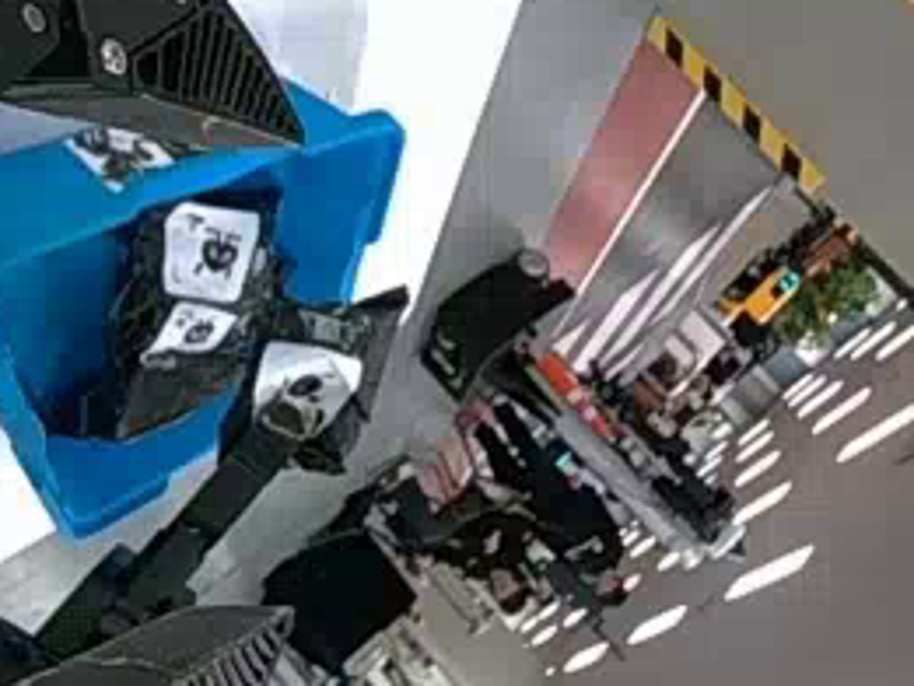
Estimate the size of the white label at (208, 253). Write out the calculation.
True span ≈ 5.5 cm
Edges: (202, 300), (215, 206)
Span in pixels = √((215 − 202)² + (300 − 206)²) = 95 px
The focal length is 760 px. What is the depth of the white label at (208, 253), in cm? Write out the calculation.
Depth = focal length × true span ÷ span in pixels = 760 × 5.5 ÷ 95 = 44.0 cm
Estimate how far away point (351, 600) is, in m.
4.980
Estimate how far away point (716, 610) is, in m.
6.313
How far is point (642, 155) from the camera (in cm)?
354.7
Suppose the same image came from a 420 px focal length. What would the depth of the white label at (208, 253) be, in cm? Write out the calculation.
Depth = focal length × true span ÷ span in pixels = 420 × 5.5 ÷ 95 = 24.3 cm
